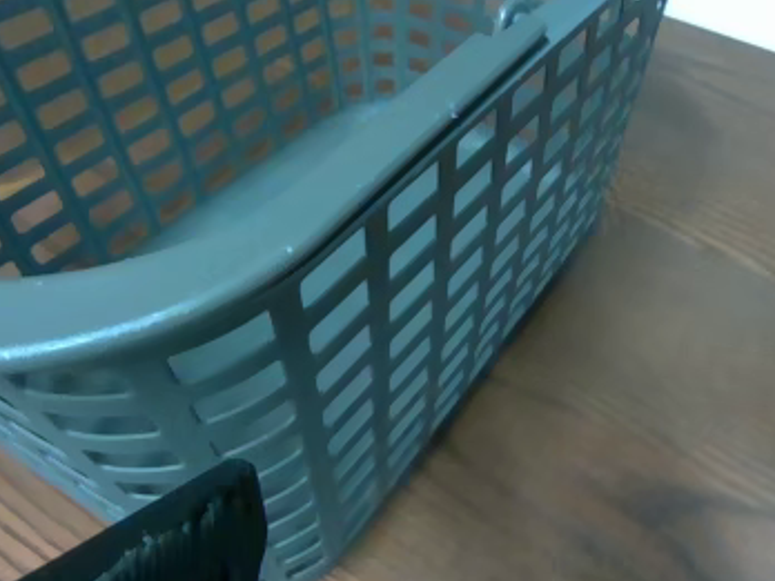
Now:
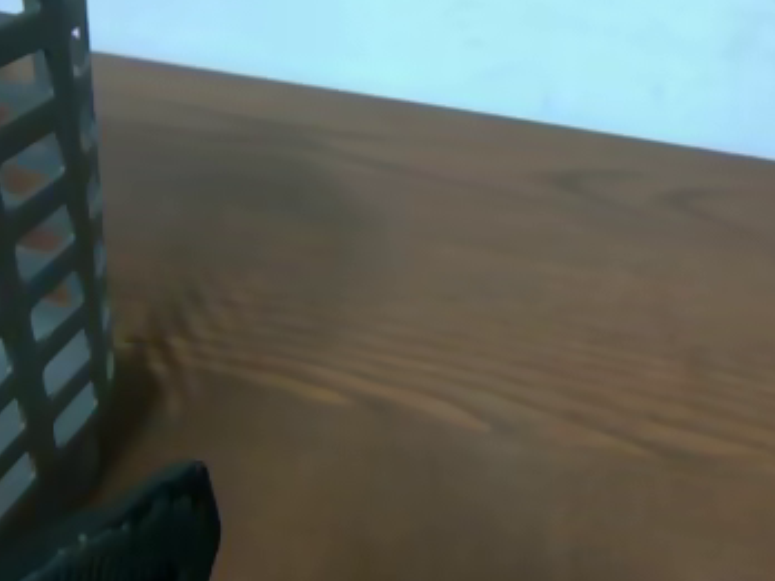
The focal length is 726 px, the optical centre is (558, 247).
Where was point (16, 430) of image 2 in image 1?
[578, 220]
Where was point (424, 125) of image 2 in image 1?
[754, 65]
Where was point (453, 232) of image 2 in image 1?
[767, 153]
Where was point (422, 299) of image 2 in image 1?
[743, 195]
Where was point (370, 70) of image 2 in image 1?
[721, 12]
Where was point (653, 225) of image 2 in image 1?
out of view
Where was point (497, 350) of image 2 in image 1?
out of view
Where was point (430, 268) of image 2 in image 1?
[750, 175]
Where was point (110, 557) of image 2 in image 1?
on the gripper
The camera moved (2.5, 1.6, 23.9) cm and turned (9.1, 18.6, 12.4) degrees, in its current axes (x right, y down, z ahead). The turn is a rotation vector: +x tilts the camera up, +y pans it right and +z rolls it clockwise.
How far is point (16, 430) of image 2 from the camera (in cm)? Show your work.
Match in image 1: (578, 220)
Lens distortion: too large to triangulate
Depth ~ 20.8 cm
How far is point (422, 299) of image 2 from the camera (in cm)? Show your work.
Match in image 1: (743, 195)
Lens distortion: small
Without the rotation = (743, 195) rotated by (-9.1, -18.6, -12.4) degrees = (502, 298)
Shift in x = 502 - 422 = 80 px
Pixels from centre = 502 - 558 = -56 px
Depth = (focal length * move right - pixels from centre * move ahead) / shift = (726 * 2.5 - (-56) * 23.9) / 80 = (1815 - (-1338.4)) / 80 = 3153.4 / 80 = 39.4 cm
